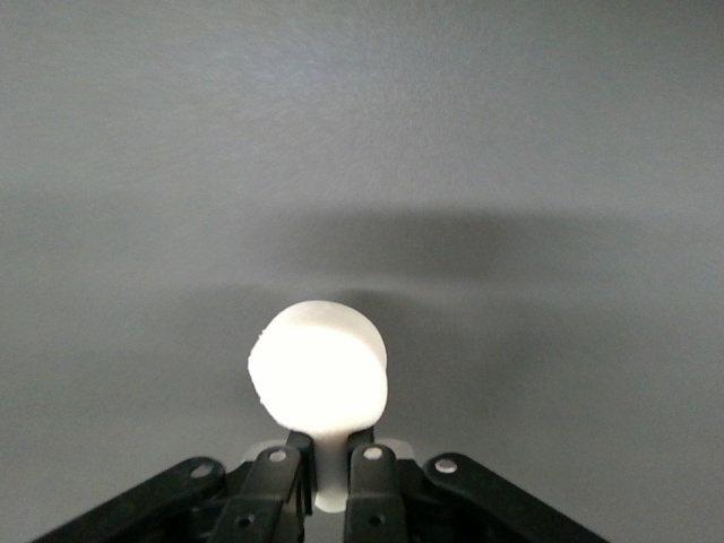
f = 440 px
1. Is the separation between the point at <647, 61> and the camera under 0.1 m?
no
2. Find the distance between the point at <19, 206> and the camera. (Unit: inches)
7.6
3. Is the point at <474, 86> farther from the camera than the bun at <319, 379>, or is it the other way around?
point at <474, 86>
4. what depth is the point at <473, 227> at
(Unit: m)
0.194
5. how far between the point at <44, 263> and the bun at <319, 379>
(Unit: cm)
15.4
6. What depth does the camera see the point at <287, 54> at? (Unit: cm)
17.7
